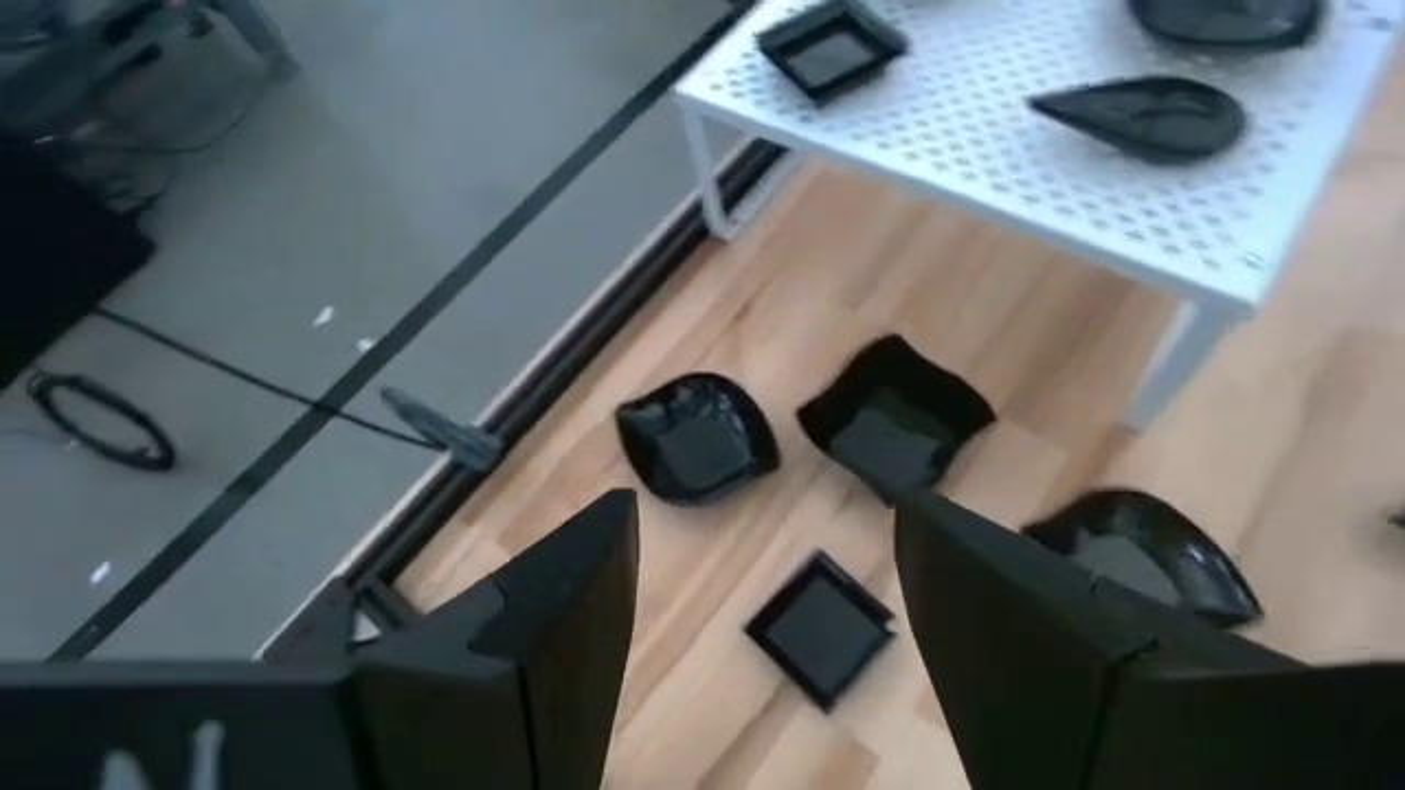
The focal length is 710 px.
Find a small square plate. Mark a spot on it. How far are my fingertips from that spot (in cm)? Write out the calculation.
Where the fingertips would meet: pixel (774, 526), depth ≈ 11.0 cm
Small square plate: pixel (819, 628), depth ≈ 37.7 cm
Ahead = object depth − fingertip depth = 37.7 − 11.0 = 26.7 cm
Right of the fingertips ≈ 4.9 cm
Down from the fingertips ≈ 10.1 cm
Total distance = √(ahead² + right² + down²) = √(26.7² + 4.9² + 10.1²) = 29.0 cm
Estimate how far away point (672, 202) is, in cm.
168.1
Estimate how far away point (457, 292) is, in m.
1.661
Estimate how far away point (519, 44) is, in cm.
210.2
